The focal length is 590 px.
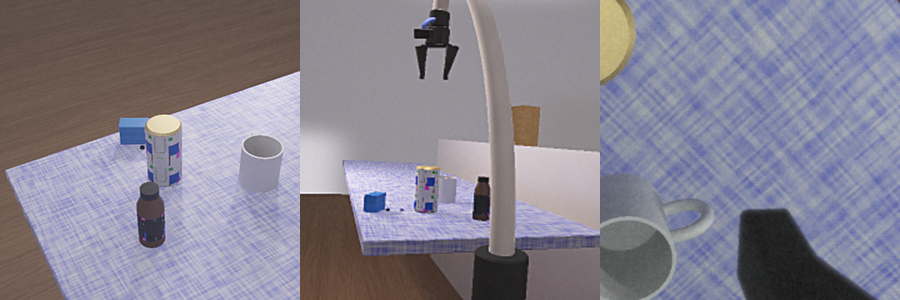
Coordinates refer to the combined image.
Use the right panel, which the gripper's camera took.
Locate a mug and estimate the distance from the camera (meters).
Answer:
(630, 246), 0.501 meters

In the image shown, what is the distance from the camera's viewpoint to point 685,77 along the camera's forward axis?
465 millimetres

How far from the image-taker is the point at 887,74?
0.510 meters

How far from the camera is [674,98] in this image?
0.469 metres

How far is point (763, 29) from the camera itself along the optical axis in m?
0.469

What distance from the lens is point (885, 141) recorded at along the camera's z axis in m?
0.532
